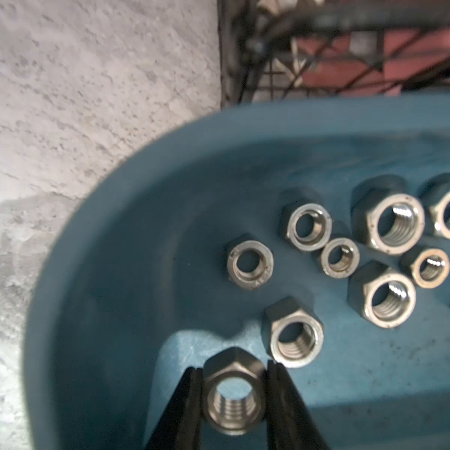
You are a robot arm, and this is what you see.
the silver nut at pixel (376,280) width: 0.029m
